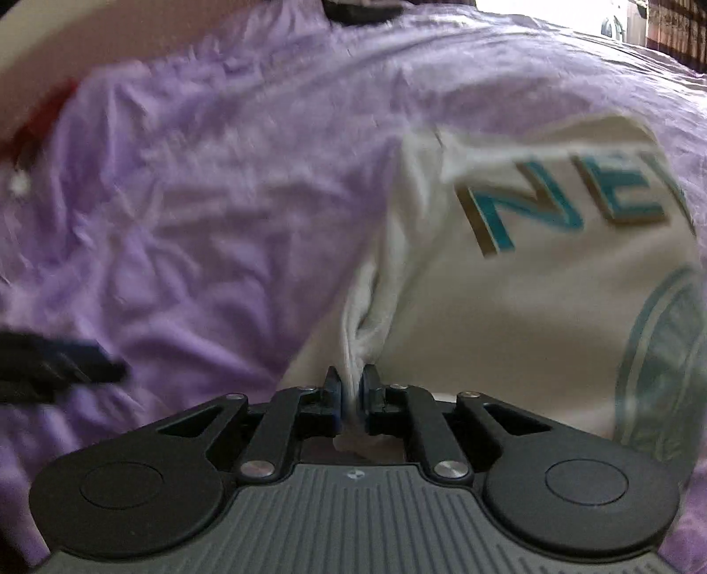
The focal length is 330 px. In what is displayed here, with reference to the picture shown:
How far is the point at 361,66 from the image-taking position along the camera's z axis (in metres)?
0.515

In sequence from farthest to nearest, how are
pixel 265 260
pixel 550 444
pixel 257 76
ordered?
pixel 257 76 > pixel 265 260 > pixel 550 444

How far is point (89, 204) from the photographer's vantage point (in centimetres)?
38.3

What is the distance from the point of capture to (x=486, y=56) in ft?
1.575

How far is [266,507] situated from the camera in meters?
0.046

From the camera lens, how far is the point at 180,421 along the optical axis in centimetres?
7.1

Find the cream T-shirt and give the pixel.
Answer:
(530,318)

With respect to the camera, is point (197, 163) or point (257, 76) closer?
point (197, 163)

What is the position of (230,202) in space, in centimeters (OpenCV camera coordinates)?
(-14.5, -10.7, 33.6)

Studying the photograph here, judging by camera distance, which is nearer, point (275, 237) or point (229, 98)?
point (275, 237)

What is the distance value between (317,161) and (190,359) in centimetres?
24.7

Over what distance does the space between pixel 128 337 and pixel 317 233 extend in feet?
0.663

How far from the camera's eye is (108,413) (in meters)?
0.197

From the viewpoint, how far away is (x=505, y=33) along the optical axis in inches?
23.91

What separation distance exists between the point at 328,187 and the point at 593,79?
56.4 centimetres

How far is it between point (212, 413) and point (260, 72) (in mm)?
819

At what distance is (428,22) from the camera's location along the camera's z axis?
28.95 inches

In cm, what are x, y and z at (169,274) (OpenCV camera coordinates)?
(-19.4, -2.3, 29.4)
